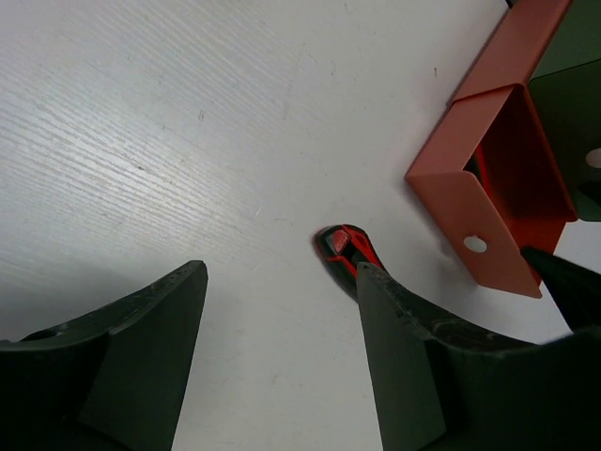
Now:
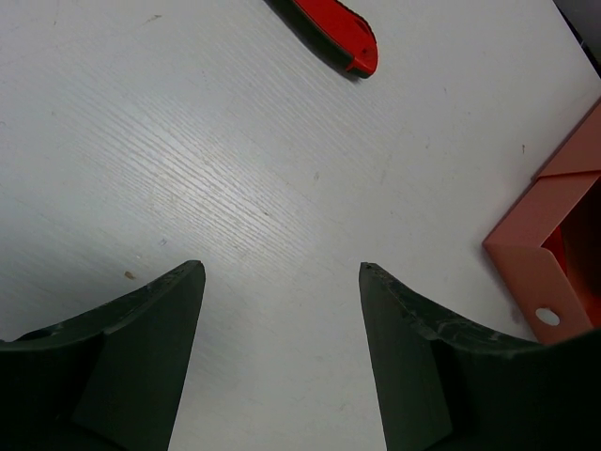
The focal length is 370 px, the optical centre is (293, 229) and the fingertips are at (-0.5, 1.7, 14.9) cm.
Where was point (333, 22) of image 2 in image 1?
out of view
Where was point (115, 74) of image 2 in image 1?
out of view
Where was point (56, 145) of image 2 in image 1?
out of view
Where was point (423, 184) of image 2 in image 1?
[334, 117]
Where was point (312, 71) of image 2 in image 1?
out of view
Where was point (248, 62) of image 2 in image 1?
out of view
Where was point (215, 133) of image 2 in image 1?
[46, 66]
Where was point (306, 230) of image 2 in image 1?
[198, 183]
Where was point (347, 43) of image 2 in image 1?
out of view
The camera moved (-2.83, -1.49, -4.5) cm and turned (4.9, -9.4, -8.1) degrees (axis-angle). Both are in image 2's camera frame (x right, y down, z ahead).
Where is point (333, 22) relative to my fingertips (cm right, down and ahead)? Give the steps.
In image 1: out of view, so can't triangulate
Estimated depth: about 27.0 cm
Right of the camera: about 3.0 cm
Down from the camera: about -15.3 cm
From the fingertips = (right, down, depth) - fingertips = (3.0, -15.3, 27.0) - (-0.5, 1.7, 14.9) = (3.5, -17.0, 12.1) cm
Would the fingertips close on that exact spot? no
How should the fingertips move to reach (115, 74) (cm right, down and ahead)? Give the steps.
In image 1: out of view, so can't triangulate
Estimated depth: about 22.9 cm
Right of the camera: about -11.2 cm
Down from the camera: about -9.7 cm
From the fingertips = (right, down, depth) - fingertips = (-11.2, -9.7, 22.9) - (-0.5, 1.7, 14.9) = (-10.7, -11.4, 8.0) cm
Would the fingertips close on that exact spot? no
